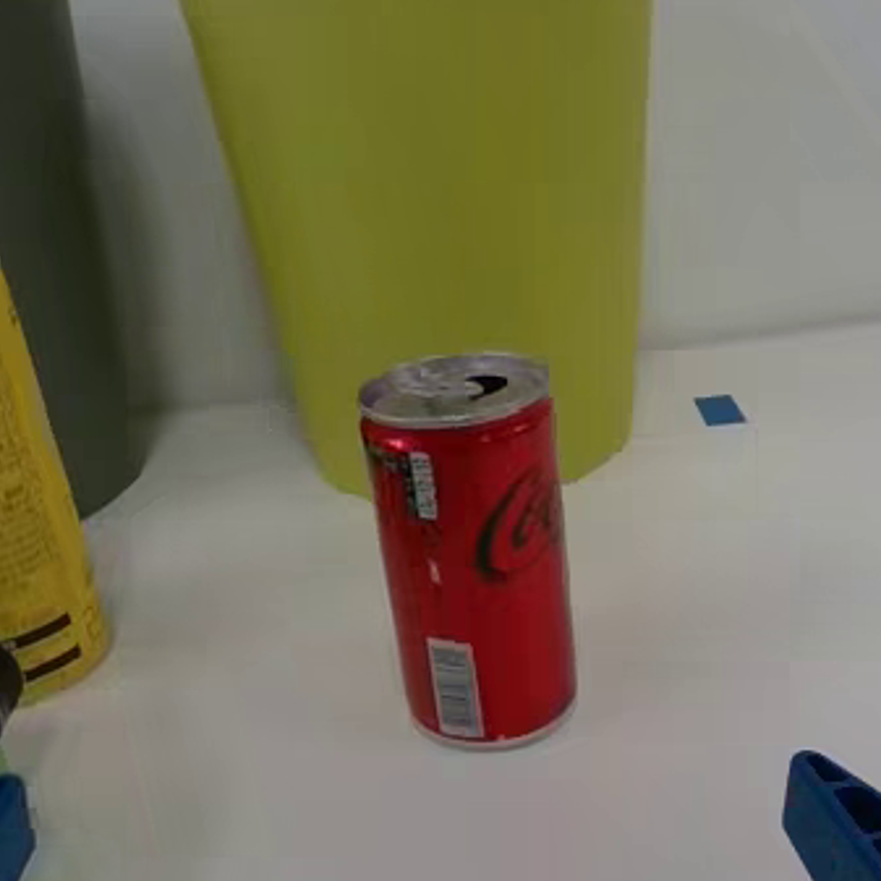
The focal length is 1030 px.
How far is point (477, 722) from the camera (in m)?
0.293
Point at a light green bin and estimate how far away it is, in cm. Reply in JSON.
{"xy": [440, 158], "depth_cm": 37.2}
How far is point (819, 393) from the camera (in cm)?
50.5
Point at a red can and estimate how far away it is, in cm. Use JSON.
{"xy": [471, 547], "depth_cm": 26.3}
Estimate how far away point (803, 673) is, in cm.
31.2
